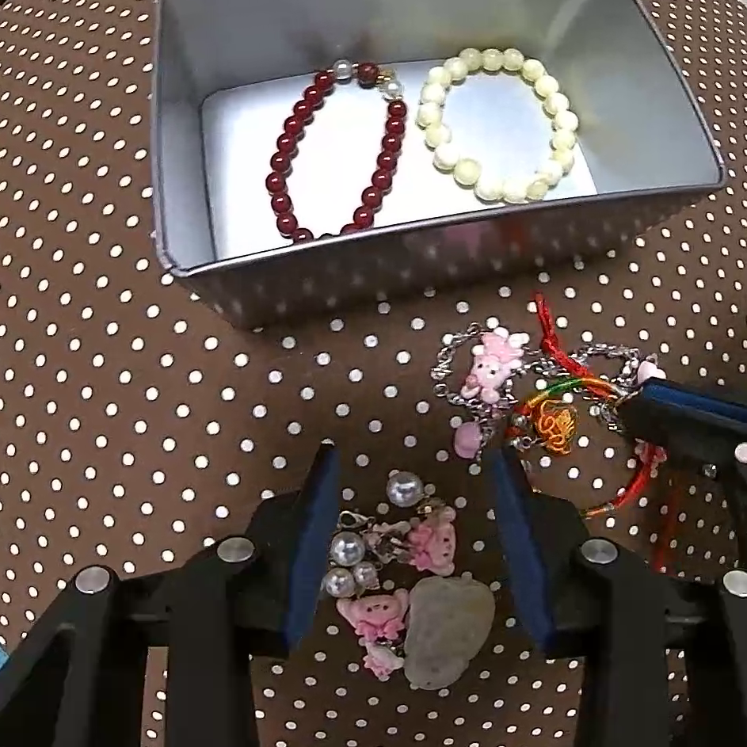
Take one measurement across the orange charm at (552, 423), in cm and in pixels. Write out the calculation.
Actual size ≈ 1.7 cm
Opposite edges: (548, 449), (557, 400)
Size in pixels = √((557 − 548)² + (449 − 400)²) = 50 px
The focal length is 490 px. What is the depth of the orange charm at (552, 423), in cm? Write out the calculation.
Distance = focal length × actual size / size in pixels = 490 × 1.7 / 50 = 16.7 cm
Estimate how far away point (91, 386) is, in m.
0.136
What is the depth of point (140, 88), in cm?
15.2
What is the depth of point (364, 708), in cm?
13.7
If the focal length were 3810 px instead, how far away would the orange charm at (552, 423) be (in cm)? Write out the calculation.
Distance = focal length × actual size / size in pixels = 3810 × 1.7 / 50 = 129.5 cm
